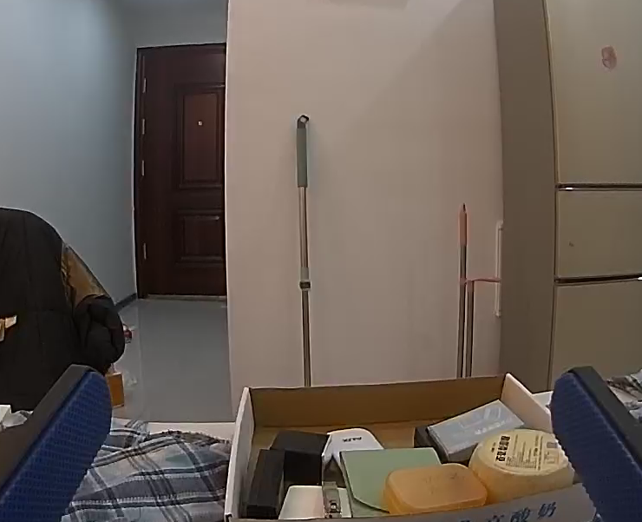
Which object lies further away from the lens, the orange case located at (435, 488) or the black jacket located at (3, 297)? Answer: the black jacket
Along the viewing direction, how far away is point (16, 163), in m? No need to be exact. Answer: around 2.46 m
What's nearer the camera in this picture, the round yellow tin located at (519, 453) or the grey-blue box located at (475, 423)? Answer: the round yellow tin
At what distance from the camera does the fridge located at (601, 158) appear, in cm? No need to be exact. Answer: around 127 cm
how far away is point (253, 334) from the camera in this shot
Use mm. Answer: around 1806 mm
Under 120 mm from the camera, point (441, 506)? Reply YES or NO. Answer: NO
